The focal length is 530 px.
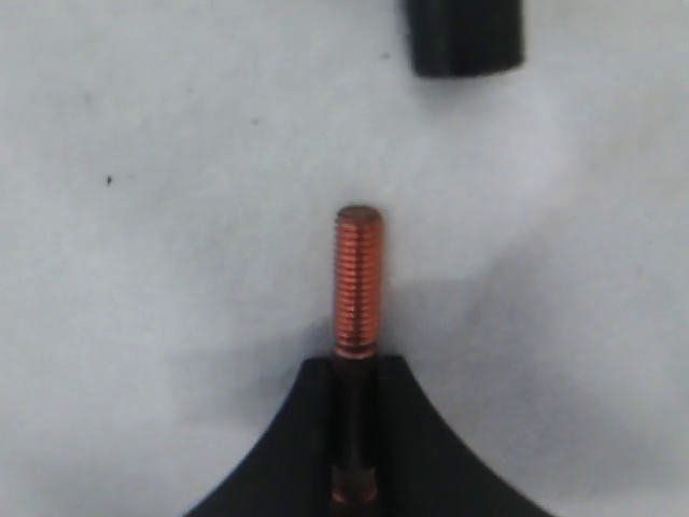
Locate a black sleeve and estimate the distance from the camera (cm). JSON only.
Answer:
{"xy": [464, 38], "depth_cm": 7.9}

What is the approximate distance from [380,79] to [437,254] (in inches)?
1.50

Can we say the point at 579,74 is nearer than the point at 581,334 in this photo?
Yes

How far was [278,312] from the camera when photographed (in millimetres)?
119

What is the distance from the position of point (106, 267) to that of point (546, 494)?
12.3 cm

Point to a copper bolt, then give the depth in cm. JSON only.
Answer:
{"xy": [357, 282], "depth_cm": 10.1}

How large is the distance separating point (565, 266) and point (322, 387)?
5.7cm

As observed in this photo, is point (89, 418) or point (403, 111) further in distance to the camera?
point (89, 418)

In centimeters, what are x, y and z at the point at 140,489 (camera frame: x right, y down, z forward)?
(-5.6, 6.8, 14.3)

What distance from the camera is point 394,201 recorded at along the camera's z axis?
10.7 centimetres

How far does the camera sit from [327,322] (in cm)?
11.9

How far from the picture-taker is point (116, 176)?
0.106 metres

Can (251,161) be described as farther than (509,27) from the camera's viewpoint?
Yes

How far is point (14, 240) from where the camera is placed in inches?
4.43

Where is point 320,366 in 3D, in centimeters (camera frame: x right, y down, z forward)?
(-0.6, 2.7, 10.9)

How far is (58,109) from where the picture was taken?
10.1 centimetres

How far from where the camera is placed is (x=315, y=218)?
0.357ft

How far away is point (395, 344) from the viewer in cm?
12.2

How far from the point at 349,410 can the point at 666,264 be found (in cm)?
7.3
